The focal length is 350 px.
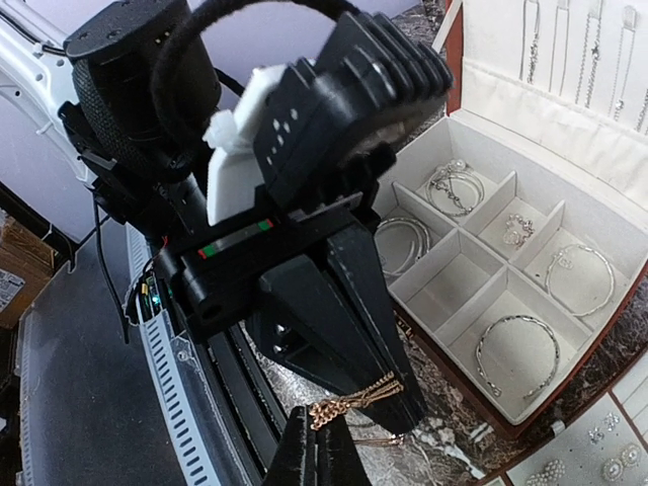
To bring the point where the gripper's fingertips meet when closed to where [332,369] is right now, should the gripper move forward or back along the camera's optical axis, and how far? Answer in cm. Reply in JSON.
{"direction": "forward", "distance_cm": 5.0}

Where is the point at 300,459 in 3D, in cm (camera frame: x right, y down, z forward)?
(-0.3, 4.7, 6.6)

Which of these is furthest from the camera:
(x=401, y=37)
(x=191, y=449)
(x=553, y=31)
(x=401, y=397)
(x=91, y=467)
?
(x=91, y=467)

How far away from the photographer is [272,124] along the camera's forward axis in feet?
0.250

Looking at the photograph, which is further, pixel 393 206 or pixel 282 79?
pixel 393 206

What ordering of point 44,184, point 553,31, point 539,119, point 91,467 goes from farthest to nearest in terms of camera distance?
1. point 44,184
2. point 91,467
3. point 539,119
4. point 553,31

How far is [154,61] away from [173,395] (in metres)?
0.327

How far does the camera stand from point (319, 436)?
7.6cm

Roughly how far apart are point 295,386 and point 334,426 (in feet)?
0.726

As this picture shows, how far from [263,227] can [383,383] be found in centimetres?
7.1

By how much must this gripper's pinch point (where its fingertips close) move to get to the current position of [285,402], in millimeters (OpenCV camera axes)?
(-26, 86, 186)

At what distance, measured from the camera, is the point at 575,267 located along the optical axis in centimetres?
23.1

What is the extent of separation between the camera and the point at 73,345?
45.0 centimetres

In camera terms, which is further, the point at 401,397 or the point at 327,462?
the point at 401,397

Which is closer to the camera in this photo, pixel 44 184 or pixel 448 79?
pixel 448 79

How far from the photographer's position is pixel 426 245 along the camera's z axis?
0.309m

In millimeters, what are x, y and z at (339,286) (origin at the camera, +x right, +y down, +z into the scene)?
(9, 15, 126)

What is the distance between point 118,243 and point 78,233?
172 mm

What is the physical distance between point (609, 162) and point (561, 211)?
0.198 ft

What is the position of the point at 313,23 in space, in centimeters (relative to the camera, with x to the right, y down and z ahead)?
(-0.3, -45.3, 61.8)

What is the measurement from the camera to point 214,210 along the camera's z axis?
0.394ft

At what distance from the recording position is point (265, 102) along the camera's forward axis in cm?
7.6

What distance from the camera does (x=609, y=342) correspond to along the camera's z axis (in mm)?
191

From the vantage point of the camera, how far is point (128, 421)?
32.7 centimetres

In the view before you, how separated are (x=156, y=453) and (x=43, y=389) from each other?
0.327 metres

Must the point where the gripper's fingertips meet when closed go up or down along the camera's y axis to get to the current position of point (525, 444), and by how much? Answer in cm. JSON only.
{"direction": "down", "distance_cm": 9.0}

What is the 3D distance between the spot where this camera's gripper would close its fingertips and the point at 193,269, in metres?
0.062
